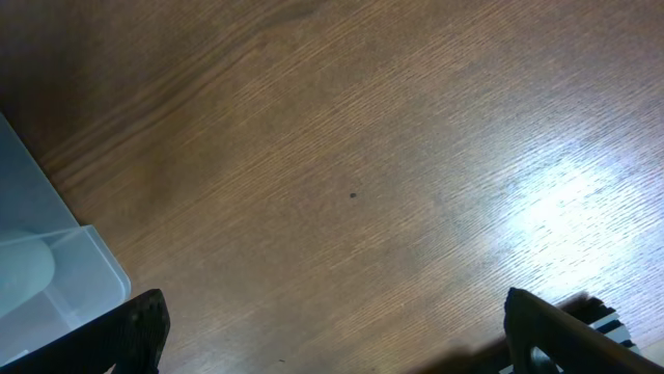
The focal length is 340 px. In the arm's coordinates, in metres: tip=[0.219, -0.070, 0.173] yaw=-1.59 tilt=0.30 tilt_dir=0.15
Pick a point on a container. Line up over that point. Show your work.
Container: pixel (54, 289)
Spot straight below the gripper: (341, 199)
Offset right in the image ≈ -0.257 m
Offset up in the image ≈ -0.086 m
Image right, in the arm's axes = (cos(yaw), sin(yaw)) = (cos(-1.59), sin(-1.59)) = (-0.019, -1.000)
Image up, in the arm's axes = (-sin(yaw), cos(yaw)) = (1.000, -0.019)
Move = offset right × image right + offset up × image up = -0.257 × (-0.019, -1.000) + (-0.086) × (1.000, -0.019) = (-0.081, 0.259) m
New position = tip + move = (0.219, -0.070) + (-0.081, 0.259) = (0.138, 0.189) m
Length of the move = √((-0.081)² + 0.259²) = 0.271 m
Lined up already (within 0.02 m)? 0.271 ≥ 0.02, so no
